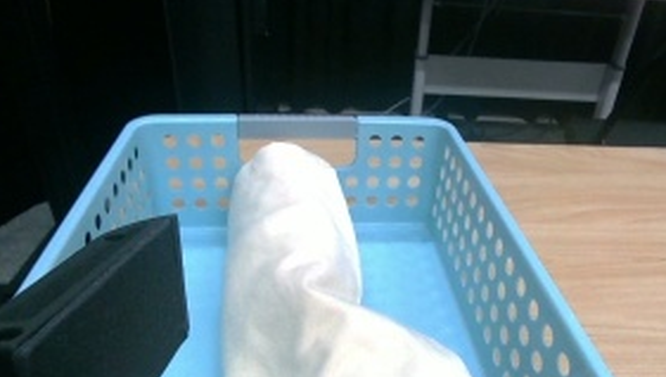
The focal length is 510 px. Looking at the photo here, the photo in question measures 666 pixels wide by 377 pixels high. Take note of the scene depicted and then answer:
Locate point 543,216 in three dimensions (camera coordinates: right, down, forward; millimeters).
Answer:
(170, 23, 399)

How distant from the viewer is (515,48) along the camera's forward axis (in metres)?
1.971

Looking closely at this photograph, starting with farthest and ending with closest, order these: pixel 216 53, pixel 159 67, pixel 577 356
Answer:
pixel 216 53, pixel 159 67, pixel 577 356

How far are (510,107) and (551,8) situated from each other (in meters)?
0.438

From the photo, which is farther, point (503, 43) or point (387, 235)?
point (503, 43)

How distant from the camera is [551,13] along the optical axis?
1900 mm

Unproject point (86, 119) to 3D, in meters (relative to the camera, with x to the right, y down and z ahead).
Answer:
(-0.608, -0.171, 1.335)

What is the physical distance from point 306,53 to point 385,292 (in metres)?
1.893

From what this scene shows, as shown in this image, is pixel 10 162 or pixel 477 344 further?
pixel 10 162

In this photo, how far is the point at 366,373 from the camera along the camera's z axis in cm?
20.4

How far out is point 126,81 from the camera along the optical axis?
1299mm

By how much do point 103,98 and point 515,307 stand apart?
4.217ft

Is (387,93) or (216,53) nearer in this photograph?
(216,53)

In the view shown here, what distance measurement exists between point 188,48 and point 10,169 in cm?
56.7

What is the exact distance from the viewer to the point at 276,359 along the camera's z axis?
23.0 cm

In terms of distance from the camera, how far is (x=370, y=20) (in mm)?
2030

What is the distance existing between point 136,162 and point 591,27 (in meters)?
2.051

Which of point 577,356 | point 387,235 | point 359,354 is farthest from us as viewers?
point 387,235

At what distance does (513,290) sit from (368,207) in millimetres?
155

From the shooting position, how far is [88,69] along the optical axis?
1.271 m

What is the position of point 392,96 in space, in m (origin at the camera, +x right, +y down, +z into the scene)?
(0.259, -0.395, 2.184)

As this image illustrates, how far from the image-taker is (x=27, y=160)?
1470mm

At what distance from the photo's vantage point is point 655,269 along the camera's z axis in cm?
34.6
